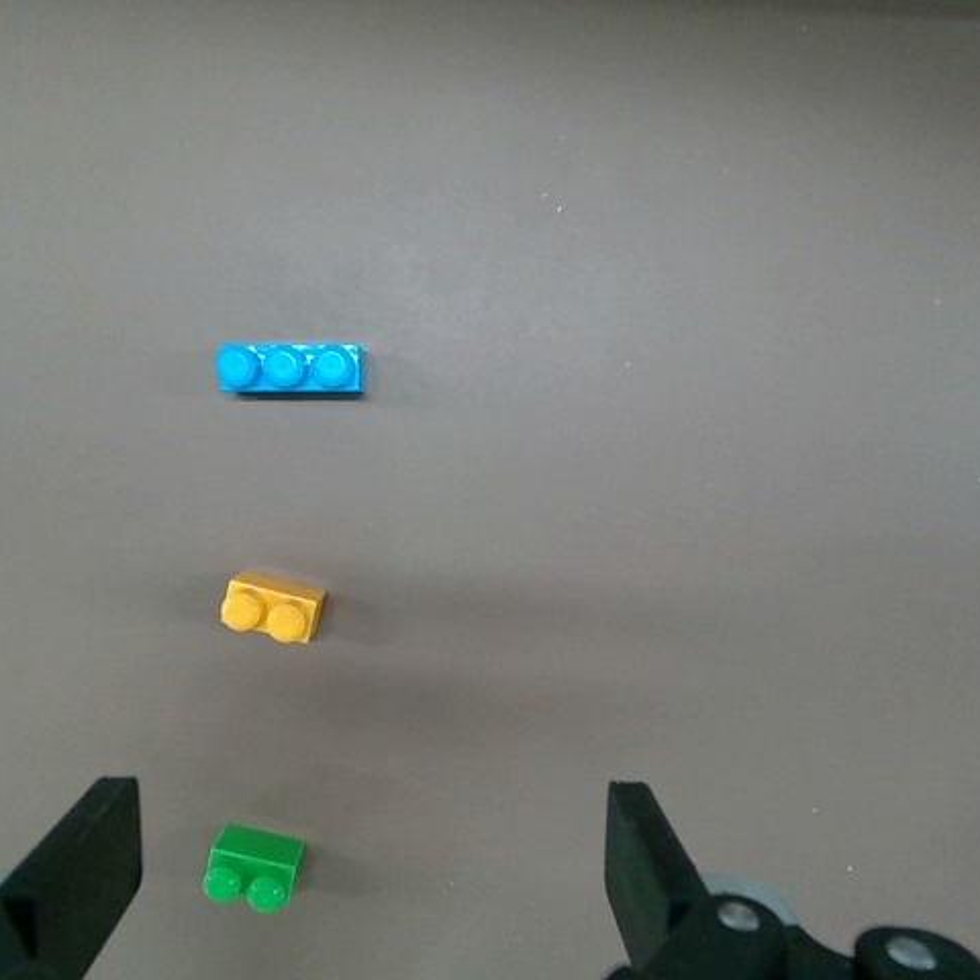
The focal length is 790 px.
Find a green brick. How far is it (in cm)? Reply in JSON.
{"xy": [256, 866], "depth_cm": 56.3}
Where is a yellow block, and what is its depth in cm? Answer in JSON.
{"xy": [274, 607], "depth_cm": 54.1}
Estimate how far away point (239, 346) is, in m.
0.524
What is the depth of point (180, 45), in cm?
54.8
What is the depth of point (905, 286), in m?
0.553
